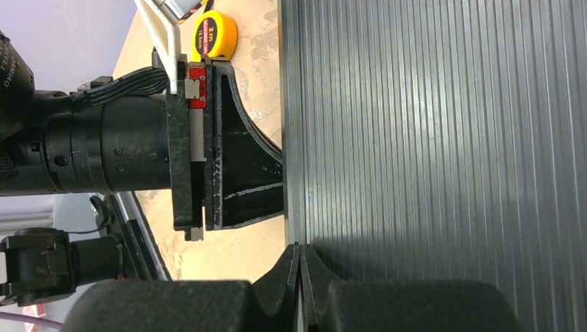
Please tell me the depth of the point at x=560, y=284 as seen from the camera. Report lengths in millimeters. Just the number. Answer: 94
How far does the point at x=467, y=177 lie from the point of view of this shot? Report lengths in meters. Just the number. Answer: 0.112
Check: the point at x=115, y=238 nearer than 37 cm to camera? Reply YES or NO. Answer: NO
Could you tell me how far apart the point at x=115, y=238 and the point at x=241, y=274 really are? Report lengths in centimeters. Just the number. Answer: 26.0
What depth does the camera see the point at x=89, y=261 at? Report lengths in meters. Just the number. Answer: 0.444
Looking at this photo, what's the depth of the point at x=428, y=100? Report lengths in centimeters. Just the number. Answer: 12.1
